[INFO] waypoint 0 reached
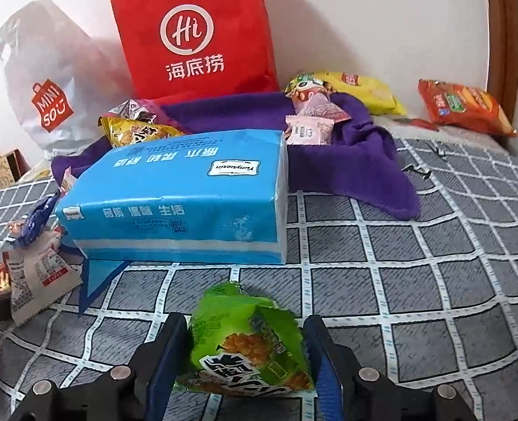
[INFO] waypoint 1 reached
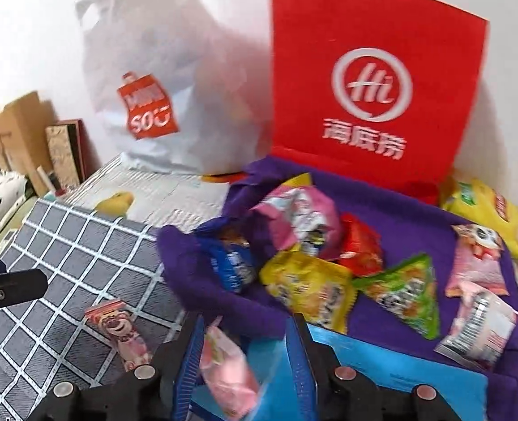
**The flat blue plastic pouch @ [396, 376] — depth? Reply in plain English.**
The flat blue plastic pouch @ [396, 376] sits about 12 centimeters away.

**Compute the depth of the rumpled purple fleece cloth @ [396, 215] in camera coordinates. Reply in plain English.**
Approximately 31 centimeters.

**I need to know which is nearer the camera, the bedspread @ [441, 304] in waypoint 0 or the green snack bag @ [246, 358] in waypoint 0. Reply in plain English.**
The green snack bag is nearer the lens.

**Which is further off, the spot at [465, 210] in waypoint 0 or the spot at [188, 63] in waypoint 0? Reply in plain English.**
The spot at [188, 63] in waypoint 0, I'd say.

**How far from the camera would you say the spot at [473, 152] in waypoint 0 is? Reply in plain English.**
It's roughly 26 centimeters from the lens.

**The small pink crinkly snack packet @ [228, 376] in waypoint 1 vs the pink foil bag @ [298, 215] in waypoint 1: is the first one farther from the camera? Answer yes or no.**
No

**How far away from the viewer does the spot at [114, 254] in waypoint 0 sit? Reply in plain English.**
18 centimeters.

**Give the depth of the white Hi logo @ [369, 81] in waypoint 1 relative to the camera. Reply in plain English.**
Somewhere near 26 centimeters.

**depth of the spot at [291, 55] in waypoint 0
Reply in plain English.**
Close to 45 centimeters.

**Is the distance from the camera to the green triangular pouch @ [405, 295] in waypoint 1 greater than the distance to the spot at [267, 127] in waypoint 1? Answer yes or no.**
No

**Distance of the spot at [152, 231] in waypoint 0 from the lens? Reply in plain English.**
Estimated at 16 centimeters.

